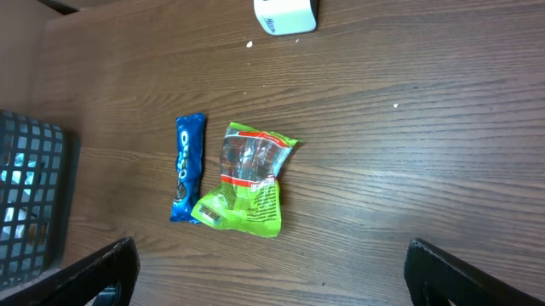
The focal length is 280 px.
> Where should a robot be, left or right of the blue Oreo pack, to pull it away from the side edge of the picture it's nearest?
A. right
B. left
A. right
> If a crop mistakenly cut the blue Oreo pack out of the photo, which half was kept, left or right?
A. left
B. right
B. right
